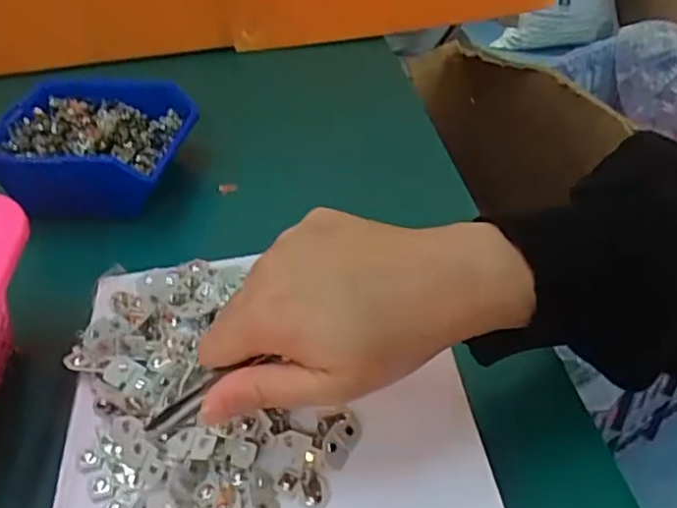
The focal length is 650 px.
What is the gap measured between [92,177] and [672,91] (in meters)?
1.23

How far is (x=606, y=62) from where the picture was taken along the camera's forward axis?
138.1 centimetres

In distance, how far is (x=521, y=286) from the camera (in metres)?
0.28

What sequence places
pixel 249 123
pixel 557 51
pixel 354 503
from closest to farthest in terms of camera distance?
pixel 354 503 → pixel 249 123 → pixel 557 51

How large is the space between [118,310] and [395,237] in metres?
0.19

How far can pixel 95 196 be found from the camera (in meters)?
0.49

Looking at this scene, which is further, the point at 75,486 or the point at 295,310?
the point at 75,486

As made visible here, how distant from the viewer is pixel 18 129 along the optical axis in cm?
49.8

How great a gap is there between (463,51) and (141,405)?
898 millimetres

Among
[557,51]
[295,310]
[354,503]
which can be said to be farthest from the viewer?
[557,51]

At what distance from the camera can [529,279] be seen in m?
0.28

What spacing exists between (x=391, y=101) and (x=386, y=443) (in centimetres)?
47.7

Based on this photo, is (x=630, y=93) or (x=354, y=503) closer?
(x=354, y=503)

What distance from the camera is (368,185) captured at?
80.2 cm

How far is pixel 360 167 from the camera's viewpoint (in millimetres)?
782

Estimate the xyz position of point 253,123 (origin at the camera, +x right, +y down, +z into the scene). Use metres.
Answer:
(-0.093, -0.145, 0.729)

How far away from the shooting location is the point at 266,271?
28.1 cm

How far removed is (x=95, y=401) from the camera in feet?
1.13

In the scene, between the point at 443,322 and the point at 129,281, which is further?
the point at 129,281

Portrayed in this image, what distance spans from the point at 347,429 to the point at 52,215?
32.6cm

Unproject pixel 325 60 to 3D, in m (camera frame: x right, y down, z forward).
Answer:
(-0.014, -0.216, 0.733)

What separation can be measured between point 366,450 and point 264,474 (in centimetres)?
5.0

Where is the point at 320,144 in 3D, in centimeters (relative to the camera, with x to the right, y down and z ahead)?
(-2.0, -12.3, 74.2)
